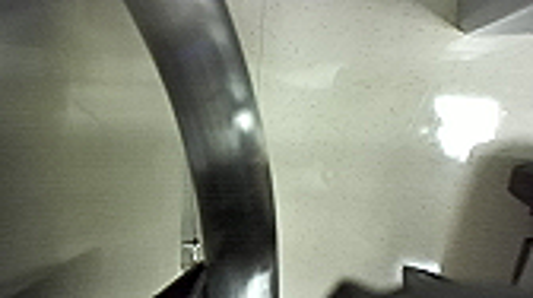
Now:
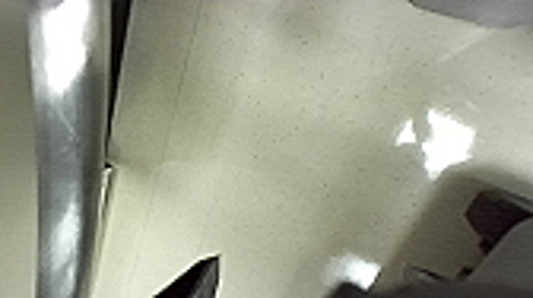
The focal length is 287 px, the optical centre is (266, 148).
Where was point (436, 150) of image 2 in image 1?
[454, 145]
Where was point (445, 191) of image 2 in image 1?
[474, 178]
